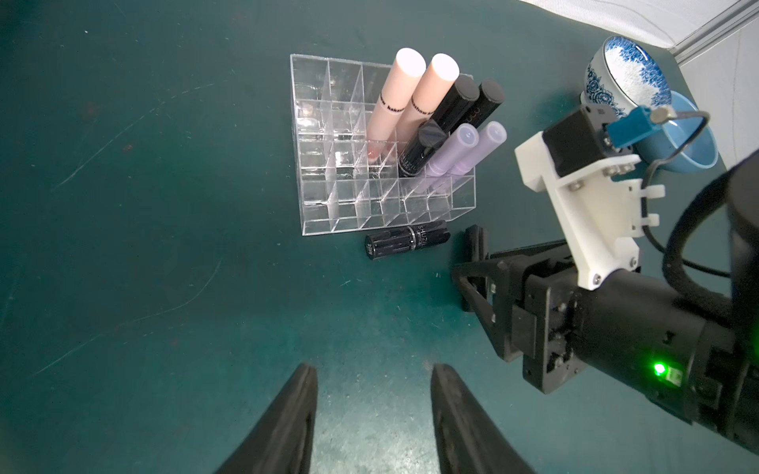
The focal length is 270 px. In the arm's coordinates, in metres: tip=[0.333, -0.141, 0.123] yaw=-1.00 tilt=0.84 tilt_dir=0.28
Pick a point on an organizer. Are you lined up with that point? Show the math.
Organizer: pixel (425, 198)
Spot straight below the gripper: (330, 351)
Gap right in the image ~ 0.079 m
Gap up in the image ~ 0.119 m
Image right, in the arm's axes = (cos(yaw), sin(yaw)) = (cos(-1.00), sin(-1.00)) = (0.540, -0.841)
Image up, in the arm's axes = (-sin(yaw), cos(yaw)) = (0.841, 0.540)
Move = gap right * image right + gap up * image up = 0.079 * (0.540, -0.841) + 0.119 * (0.841, 0.540) = (0.143, -0.002) m
Target = tip + move = (0.333, -0.141) + (0.143, -0.002) = (0.476, -0.143) m
Length of the move = sqrt(0.143**2 + (-0.002)**2) = 0.143 m
Lined up (within 0.02 m)? 0.143 >= 0.02, so no
